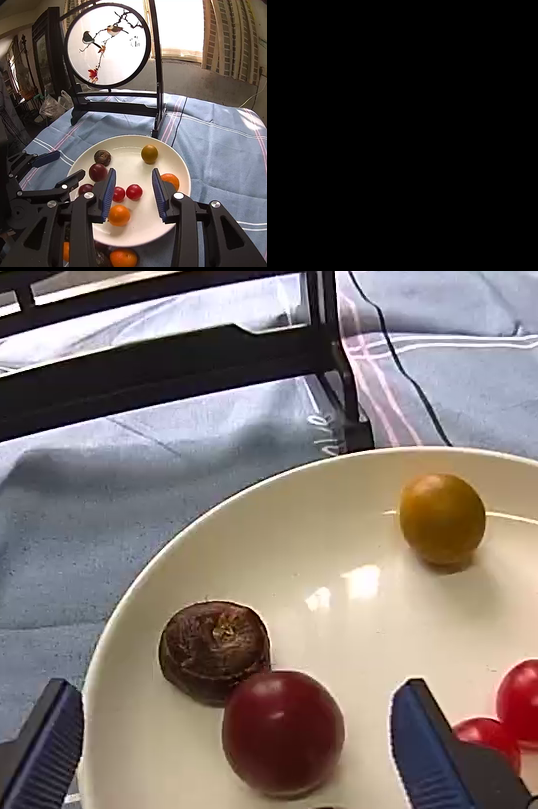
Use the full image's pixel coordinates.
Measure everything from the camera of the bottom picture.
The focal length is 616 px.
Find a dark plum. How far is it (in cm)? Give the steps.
Location: (282, 732)
Edge pixels: (220, 730), (344, 739)
Span in the image = √((344 − 220)² + (739 − 730)²) = 124 px
True span ≈ 4.0 cm
Depth = focal length × true span / span in the image = 616 × 4.0 / 124 = 19.9 cm
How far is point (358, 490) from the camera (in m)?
0.28
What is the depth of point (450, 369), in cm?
40.5
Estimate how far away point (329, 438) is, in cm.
36.5
